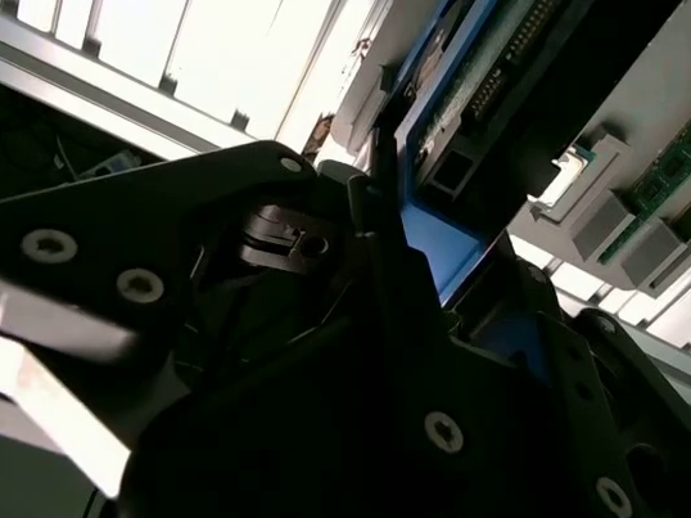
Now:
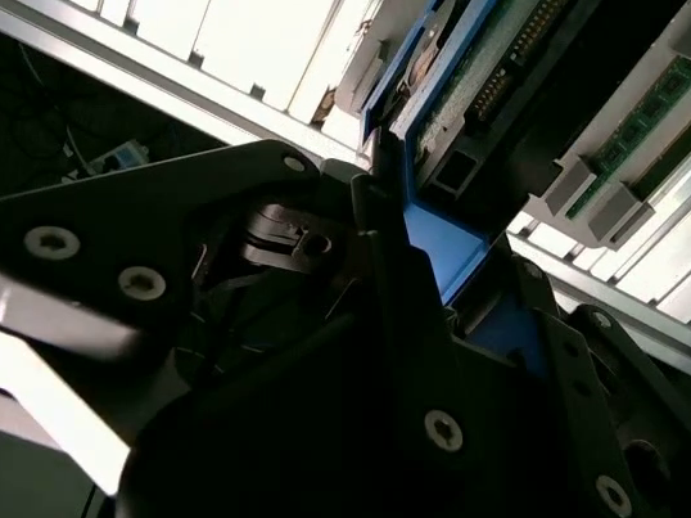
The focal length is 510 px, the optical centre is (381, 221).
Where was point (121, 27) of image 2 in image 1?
[80, 50]
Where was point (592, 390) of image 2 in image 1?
on the gripper
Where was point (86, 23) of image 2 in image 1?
[39, 46]
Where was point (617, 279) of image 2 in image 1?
[648, 322]
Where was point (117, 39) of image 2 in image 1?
[76, 63]
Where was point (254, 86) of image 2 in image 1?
[236, 114]
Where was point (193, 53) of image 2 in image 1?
[164, 78]
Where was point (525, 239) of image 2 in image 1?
hidden
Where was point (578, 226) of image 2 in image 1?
[611, 269]
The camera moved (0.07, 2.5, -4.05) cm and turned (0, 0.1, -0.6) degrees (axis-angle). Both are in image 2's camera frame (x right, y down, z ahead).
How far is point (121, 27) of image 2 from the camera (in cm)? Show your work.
Same point in image 1: (80, 50)
Lens distortion: small
Without the rotation = (80, 50) rotated by (0, -0.1, 0.6) degrees = (81, 47)
Shift in x = 81 - 121 = -40 px
Pixels from centre = 81 - 381 = -300 px
Depth = (focal length * move right - pixels from centre * move ahead) / shift = (510 * 0.07 - (-300) * (-4.05)) / (-40) = (35.7 - 1215) / (-40) = -1179.3 / (-40) = 29.5 cm
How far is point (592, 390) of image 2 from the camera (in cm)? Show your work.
Same point in image 1: it moves with the camera, so can't triangulate
Estimated depth ≈ 8.7 cm
